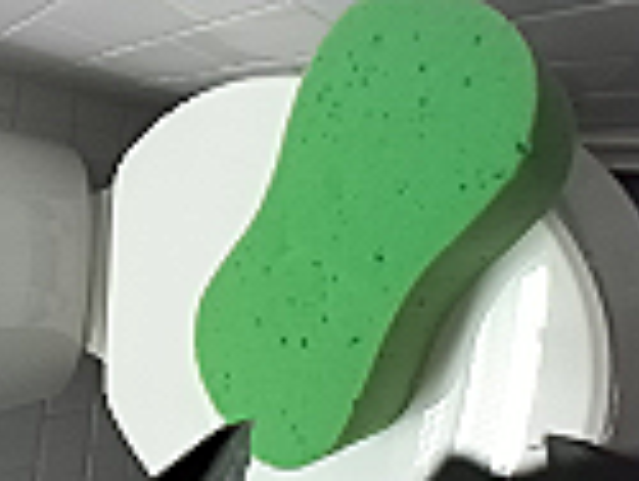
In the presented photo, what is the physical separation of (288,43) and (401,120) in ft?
0.719

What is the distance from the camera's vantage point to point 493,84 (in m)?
0.161

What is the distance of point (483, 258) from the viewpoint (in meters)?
0.191

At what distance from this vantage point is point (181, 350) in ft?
1.257

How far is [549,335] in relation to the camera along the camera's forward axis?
0.198m

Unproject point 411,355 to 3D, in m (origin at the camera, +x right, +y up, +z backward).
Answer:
(0.043, -0.054, -0.208)

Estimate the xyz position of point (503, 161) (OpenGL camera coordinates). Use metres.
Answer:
(0.065, 0.028, -0.158)

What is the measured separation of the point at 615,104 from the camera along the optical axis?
1.268ft

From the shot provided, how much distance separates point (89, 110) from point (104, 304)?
1.049 feet

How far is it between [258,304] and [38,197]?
42.7cm

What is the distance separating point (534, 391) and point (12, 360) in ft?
1.857

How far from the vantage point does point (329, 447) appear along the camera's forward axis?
7.86 inches

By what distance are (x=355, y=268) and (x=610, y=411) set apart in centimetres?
12.3

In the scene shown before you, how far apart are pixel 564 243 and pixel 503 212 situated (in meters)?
0.047

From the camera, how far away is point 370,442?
0.813ft

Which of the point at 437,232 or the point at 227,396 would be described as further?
the point at 227,396

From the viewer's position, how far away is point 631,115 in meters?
0.405

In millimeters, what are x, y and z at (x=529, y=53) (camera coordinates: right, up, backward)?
(72, 65, -155)

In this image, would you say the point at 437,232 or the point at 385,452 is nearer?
the point at 437,232

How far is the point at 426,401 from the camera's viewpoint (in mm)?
228
